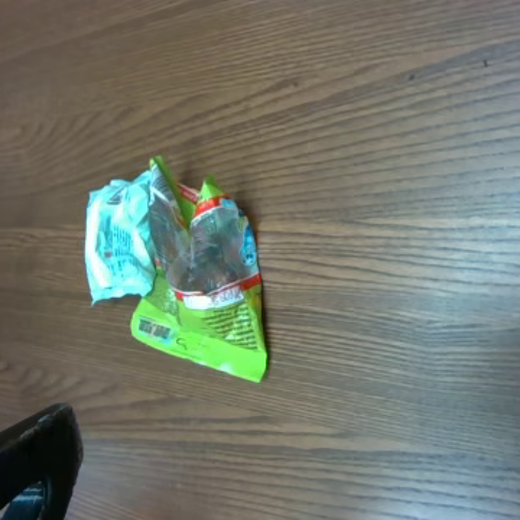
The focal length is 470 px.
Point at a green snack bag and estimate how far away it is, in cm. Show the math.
Location: (197, 319)
Edges: (196, 361), (218, 187)
Apparent size = √((218 - 196)² + (361 - 187)²) = 175 px
Real size ≈ 15.2 cm
Depth = focal length · real size / apparent size = 470 · 15.2 / 175 = 40.8 cm
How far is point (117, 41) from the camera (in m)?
0.491
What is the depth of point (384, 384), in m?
0.352
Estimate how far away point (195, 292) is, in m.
0.369
